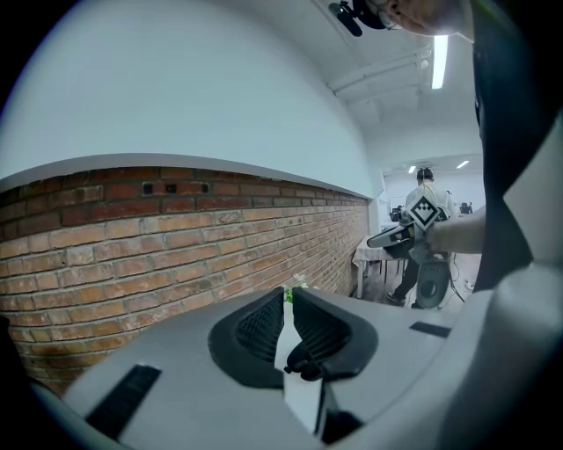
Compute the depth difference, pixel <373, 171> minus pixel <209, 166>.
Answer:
78.6 inches
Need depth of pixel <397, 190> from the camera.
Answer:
162.4 inches
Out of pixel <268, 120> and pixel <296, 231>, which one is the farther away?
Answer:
pixel <296, 231>
